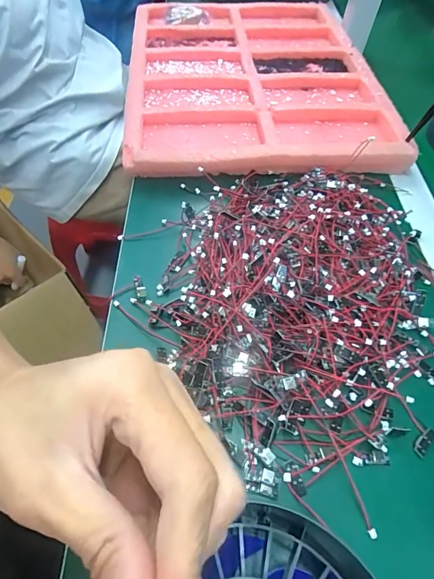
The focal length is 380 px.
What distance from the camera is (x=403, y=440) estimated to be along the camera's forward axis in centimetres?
28.0

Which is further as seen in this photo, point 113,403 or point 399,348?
point 399,348

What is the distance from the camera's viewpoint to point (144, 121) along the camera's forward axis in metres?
0.448

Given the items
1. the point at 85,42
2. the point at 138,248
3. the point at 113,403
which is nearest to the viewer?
the point at 113,403

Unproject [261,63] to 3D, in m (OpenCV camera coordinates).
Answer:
(0.064, -0.325, 0.538)

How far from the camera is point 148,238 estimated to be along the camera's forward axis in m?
0.377

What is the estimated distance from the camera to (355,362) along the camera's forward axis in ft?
0.975

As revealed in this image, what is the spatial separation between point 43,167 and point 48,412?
0.631m

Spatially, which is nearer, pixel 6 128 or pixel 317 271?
pixel 317 271

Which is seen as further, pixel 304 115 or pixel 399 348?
pixel 304 115

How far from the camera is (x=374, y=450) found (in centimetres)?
27.4

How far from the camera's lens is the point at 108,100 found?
2.260ft

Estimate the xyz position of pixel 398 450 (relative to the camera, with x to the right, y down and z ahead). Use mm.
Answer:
(125, 111, 277)

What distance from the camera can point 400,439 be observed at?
0.281 meters

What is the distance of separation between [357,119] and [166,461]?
1.561 feet

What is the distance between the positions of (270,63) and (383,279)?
0.393 m

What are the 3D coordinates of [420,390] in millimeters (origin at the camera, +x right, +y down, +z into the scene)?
(155, 76, 303)

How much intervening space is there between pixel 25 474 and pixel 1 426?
0.067ft

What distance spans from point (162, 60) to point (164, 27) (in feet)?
0.349

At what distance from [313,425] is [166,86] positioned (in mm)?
453

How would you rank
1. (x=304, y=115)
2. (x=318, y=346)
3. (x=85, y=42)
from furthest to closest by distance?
(x=85, y=42)
(x=304, y=115)
(x=318, y=346)

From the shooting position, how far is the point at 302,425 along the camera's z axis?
0.282 meters

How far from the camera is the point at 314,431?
280 millimetres
